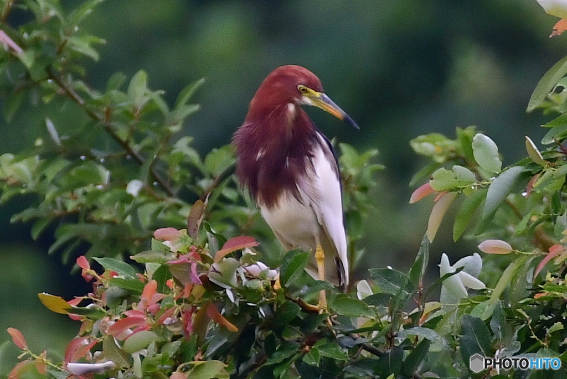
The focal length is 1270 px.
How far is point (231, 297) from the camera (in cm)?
117.0
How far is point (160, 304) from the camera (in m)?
1.21
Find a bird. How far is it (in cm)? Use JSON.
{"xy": [295, 171], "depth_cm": 157.3}
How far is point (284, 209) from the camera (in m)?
1.58
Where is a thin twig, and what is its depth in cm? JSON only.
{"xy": [109, 129], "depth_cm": 172.1}
